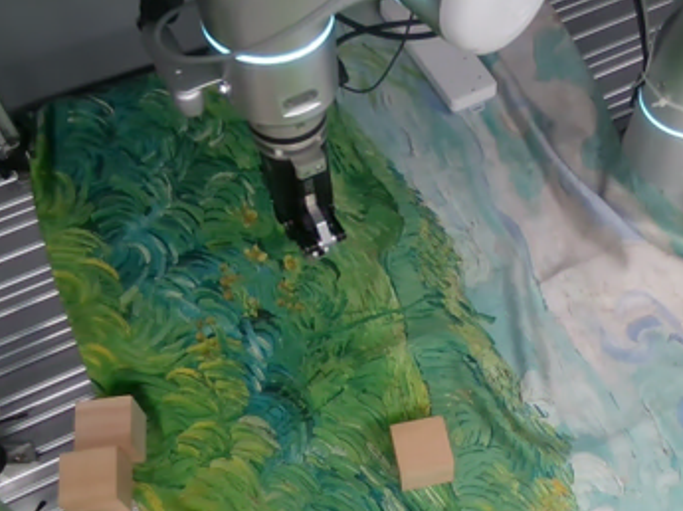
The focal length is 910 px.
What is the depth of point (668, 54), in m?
1.008
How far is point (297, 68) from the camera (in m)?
0.702
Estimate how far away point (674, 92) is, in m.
1.032
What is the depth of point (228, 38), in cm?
66.9
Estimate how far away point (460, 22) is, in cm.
62.9
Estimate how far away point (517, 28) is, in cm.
66.7
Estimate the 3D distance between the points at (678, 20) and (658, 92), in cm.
9.3
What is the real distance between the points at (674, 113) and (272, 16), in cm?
56.2
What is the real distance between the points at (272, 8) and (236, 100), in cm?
10.8
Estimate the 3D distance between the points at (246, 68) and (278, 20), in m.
0.062
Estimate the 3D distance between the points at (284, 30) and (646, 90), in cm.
54.5
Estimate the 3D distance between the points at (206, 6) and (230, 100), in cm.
9.7
